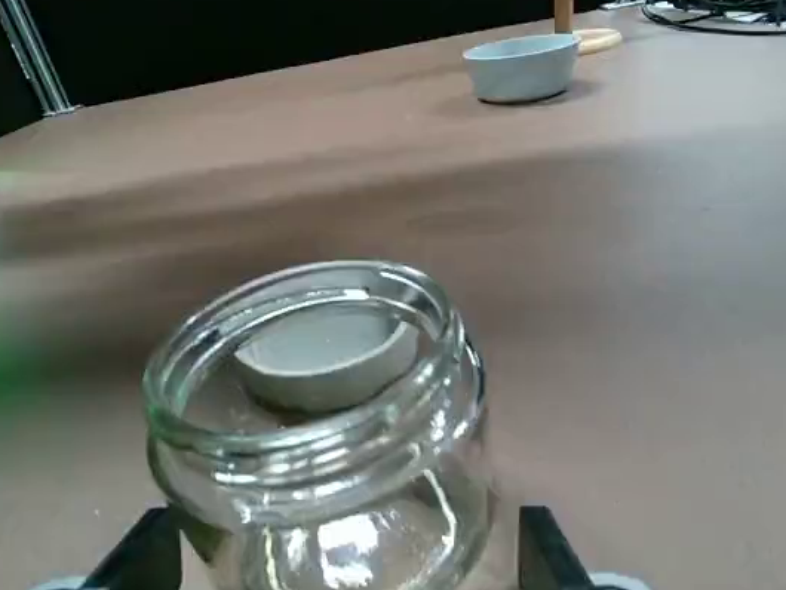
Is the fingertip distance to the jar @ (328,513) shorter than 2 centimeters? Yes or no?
no

